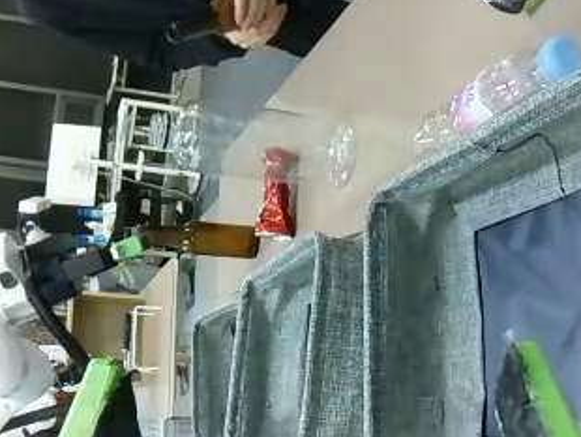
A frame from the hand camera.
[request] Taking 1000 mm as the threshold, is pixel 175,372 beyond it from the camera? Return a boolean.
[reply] True
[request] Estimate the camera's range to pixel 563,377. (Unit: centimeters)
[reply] 41.3 cm.
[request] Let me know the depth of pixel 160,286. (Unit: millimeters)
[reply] 2611 mm.
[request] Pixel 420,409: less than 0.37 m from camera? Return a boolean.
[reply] False
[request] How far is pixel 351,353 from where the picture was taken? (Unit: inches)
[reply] 22.3 in.
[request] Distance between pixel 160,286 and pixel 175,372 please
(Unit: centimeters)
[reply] 48.7 cm.
